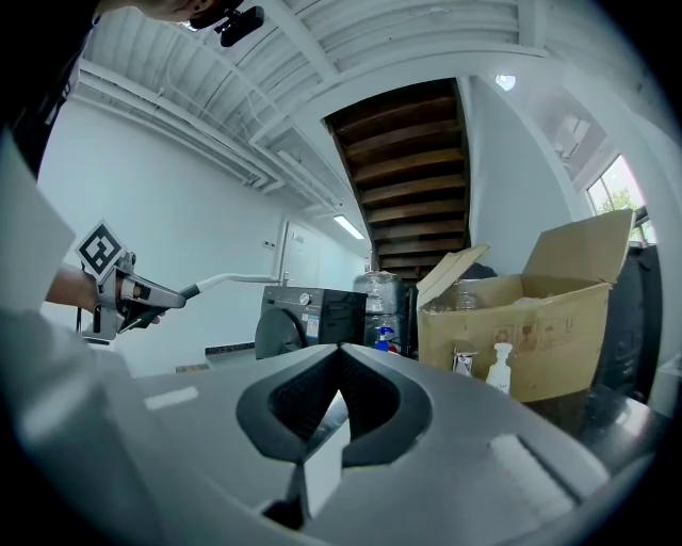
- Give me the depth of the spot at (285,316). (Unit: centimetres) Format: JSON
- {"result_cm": 83.4}
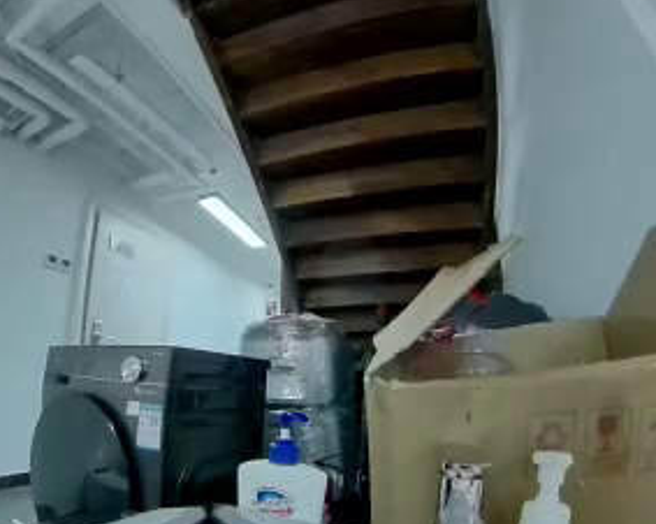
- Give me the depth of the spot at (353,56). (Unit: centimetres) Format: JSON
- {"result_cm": 166.6}
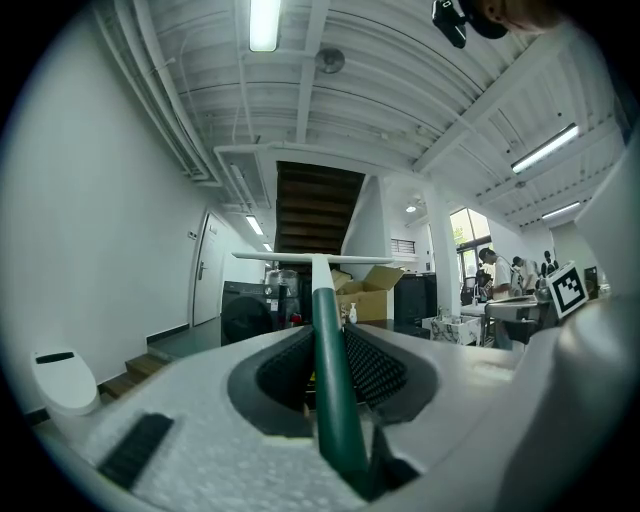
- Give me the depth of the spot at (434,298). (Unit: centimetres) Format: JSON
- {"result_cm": 179.2}
